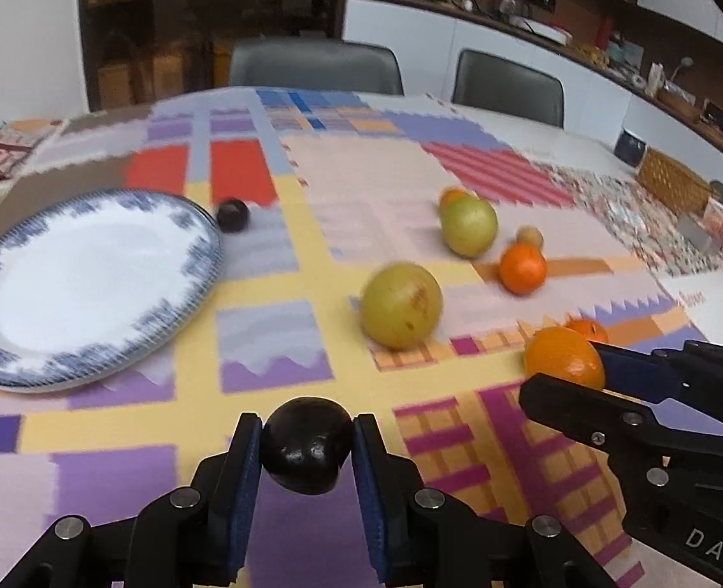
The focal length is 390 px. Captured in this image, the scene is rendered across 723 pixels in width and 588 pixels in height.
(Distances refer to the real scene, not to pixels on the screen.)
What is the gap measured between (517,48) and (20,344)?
1.644 metres

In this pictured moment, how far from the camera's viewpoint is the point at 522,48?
1.208 meters

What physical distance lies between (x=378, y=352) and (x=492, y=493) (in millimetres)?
103

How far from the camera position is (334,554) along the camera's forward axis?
139 mm

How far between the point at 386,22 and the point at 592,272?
3.599ft

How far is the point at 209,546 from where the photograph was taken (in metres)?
0.060

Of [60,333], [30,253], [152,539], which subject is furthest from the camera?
[30,253]

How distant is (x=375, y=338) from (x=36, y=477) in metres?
0.200

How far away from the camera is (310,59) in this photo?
691mm

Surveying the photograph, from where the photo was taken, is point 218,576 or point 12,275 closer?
point 218,576

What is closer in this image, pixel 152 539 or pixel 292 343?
pixel 152 539

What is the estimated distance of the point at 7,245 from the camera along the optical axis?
22.6cm

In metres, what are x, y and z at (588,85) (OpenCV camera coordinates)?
(1.071, -0.961, 1.388)

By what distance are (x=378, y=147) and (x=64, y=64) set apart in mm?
1476

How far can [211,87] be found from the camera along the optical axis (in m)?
1.105

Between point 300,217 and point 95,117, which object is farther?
point 95,117

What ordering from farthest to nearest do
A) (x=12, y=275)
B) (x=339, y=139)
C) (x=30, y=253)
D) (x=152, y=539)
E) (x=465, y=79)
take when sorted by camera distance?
(x=465, y=79) → (x=339, y=139) → (x=30, y=253) → (x=12, y=275) → (x=152, y=539)

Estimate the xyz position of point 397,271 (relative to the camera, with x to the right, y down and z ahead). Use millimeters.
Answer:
(20, -12, 214)

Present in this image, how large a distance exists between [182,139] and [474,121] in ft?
1.720

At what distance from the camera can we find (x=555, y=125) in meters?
0.988

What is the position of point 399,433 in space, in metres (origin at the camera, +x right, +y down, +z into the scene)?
(0.020, 0.070, 0.190)

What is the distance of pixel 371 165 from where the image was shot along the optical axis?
1.412 ft

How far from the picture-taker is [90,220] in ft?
0.897
